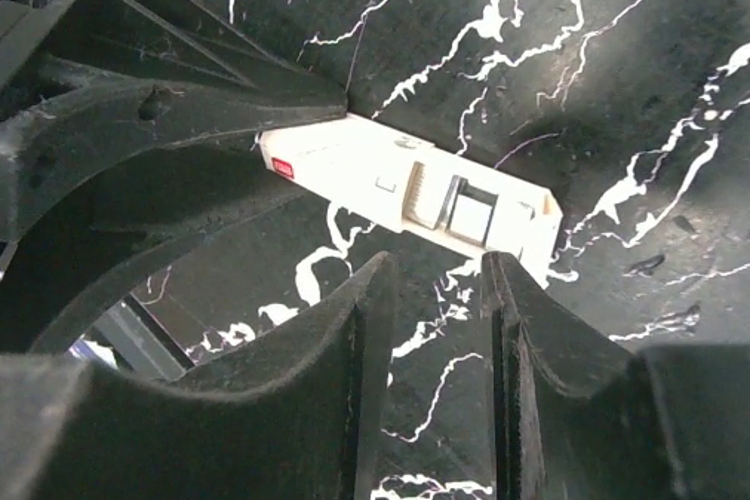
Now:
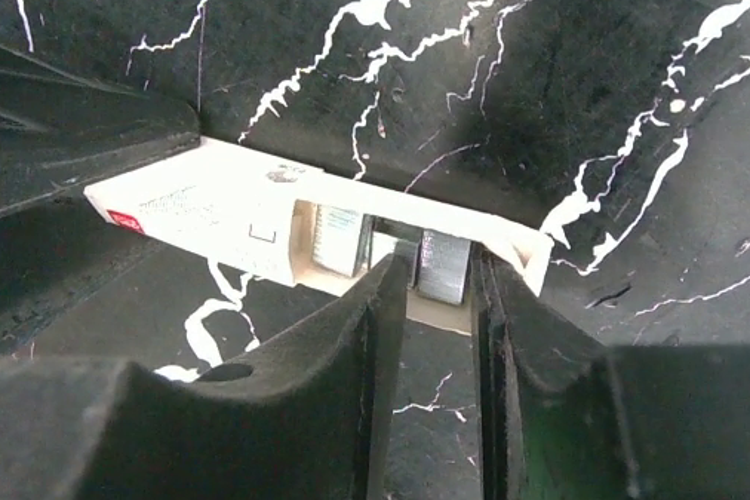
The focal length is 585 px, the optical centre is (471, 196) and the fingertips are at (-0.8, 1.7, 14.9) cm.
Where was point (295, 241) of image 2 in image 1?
[406, 195]
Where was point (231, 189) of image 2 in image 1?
[368, 148]
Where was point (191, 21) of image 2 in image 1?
[355, 25]
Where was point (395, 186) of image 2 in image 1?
[486, 163]
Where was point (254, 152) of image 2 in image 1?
[383, 126]
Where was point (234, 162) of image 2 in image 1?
[369, 131]
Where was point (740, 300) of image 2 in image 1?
out of view
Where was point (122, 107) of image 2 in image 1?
[299, 80]
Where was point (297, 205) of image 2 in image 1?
[415, 165]
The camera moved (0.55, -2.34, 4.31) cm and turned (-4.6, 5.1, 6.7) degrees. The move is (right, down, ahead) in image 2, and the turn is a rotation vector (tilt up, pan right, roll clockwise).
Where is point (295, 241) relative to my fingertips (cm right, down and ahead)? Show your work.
Same point in image 1: (406, 195)
Lens distortion: small
With the camera's turn undone = (406, 195) rotated by (4.6, -5.1, -6.7) degrees = (350, 158)
Parallax in y = 158 - 241 = -83 px
Pixels from centre = 158 - 196 = -38 px
Depth = (focal length × move down - pixels from centre × move ahead) / parallax = (585 × (-2.34) - (-38) × 4.31) / (-83) = (-1368.9 - (-163.78)) / (-83) = -1205.12 / (-83) = 14.5 cm
Right of the camera = (x - centre x) × depth / focal length = (295 - 471) × 14.5 / 585 = -4.4 cm
Down from the camera = (y - centre y) × depth / focal length = (241 - 196) × 14.5 / 585 = 1.1 cm
Offset = (right, down, depth) - fingertips = (-4.4, 1.1, 14.5) - (-0.8, 1.7, 14.9) = (-3.6, -0.6, -0.4) cm
Between the fingers? maybe
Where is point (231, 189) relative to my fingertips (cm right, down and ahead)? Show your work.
Same point in image 1: (368, 148)
Lens distortion: small
With the camera's turn undone = (368, 148) rotated by (4.6, -5.1, -6.7) degrees = (304, 115)
Parallax in y = 115 - 189 = -74 px
Pixels from centre = 115 - 196 = -81 px
Depth = (focal length × move down - pixels from centre × move ahead) / parallax = (585 × (-2.34) - (-81) × 4.31) / (-74) = (-1368.9 - (-349.11)) / (-74) = -1019.79 / (-74) = 13.8 cm
Right of the camera = (x - centre x) × depth / focal length = (231 - 471) × 13.8 / 585 = -5.7 cm
Down from the camera = (y - centre y) × depth / focal length = (189 - 196) × 13.8 / 585 = -0.2 cm
Offset = (right, down, depth) - fingertips = (-5.7, -0.2, 13.8) - (-0.8, 1.7, 14.9) = (-4.9, -1.9, -1.1) cm
Between the fingers? no
